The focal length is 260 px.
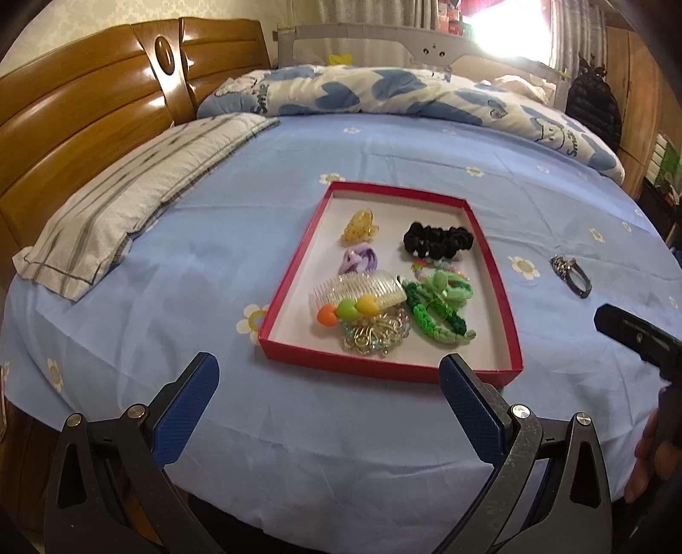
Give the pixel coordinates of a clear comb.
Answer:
[362, 292]

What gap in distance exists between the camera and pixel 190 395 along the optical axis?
0.082 metres

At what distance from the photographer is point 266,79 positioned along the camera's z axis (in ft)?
2.527

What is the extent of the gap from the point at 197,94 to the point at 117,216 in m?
0.875

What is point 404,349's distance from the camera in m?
0.213

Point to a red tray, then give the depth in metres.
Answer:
(298, 260), 0.264 metres

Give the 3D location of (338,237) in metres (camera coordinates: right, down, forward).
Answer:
(0.011, -0.054, 0.325)

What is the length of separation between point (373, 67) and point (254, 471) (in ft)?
3.807

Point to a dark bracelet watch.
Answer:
(571, 274)

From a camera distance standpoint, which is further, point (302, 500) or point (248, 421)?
point (248, 421)

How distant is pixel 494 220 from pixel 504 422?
39.3 centimetres

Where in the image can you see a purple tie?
(359, 261)

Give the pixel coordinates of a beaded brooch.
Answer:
[375, 335]

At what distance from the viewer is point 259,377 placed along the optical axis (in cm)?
19.5

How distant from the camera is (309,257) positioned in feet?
0.983

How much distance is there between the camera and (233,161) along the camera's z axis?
0.535 metres

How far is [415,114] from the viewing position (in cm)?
77.9

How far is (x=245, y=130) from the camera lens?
625 millimetres

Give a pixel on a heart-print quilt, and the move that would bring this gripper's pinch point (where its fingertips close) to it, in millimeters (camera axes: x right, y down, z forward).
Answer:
[383, 91], offset (192, -699, 607)

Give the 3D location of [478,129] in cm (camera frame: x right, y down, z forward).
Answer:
(53.1, -53.8, 71.1)

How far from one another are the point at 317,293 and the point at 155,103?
97.9 cm

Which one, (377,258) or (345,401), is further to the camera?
(377,258)
